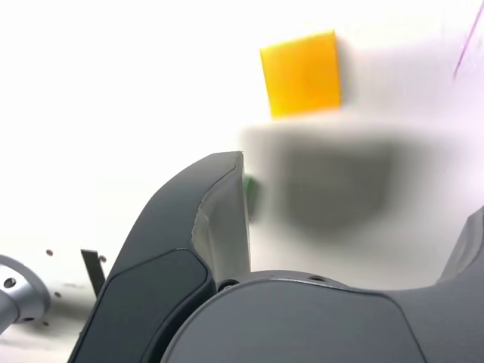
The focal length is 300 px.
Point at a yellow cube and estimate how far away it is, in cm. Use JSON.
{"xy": [299, 67], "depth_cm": 15.9}
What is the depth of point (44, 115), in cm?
24.5
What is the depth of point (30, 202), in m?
0.292
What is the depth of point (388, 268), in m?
0.254
